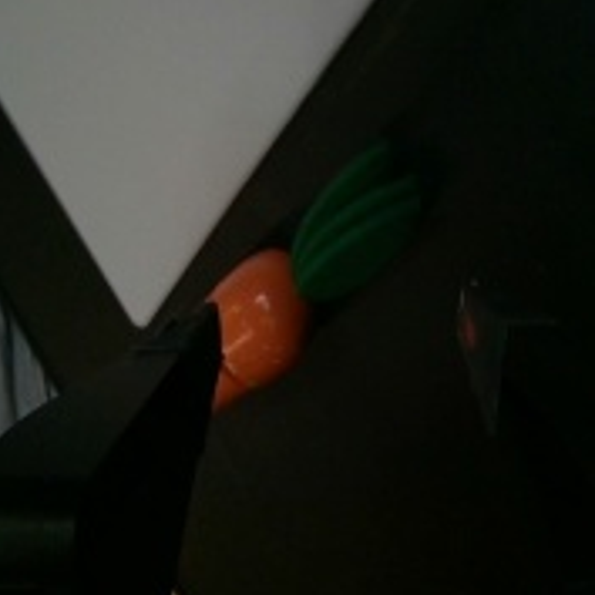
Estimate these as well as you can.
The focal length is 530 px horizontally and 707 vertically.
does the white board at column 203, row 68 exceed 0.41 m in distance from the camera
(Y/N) N.
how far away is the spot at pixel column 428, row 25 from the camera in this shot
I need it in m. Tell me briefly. 0.16 m.
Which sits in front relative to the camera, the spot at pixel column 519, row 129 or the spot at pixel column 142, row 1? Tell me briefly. Closer: the spot at pixel column 519, row 129
